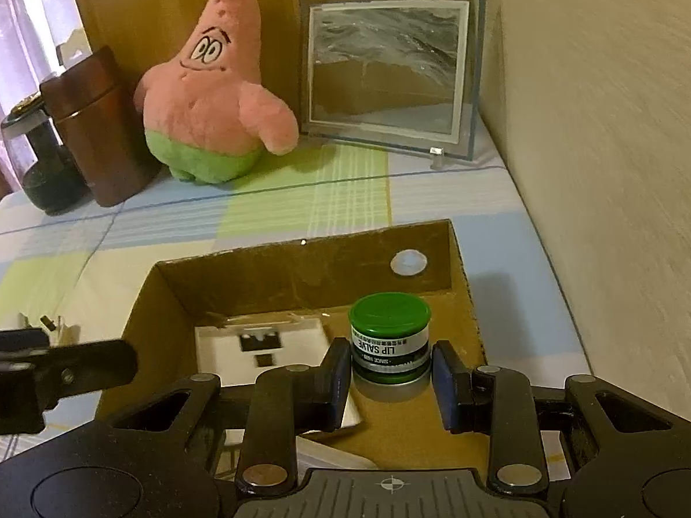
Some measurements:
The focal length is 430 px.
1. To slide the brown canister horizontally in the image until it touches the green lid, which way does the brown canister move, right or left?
right
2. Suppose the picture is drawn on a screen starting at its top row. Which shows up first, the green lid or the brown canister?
the brown canister
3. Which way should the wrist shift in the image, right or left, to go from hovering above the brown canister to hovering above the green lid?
right
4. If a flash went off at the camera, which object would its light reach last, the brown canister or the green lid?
the brown canister
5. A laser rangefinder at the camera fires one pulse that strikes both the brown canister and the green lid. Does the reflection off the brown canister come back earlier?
no
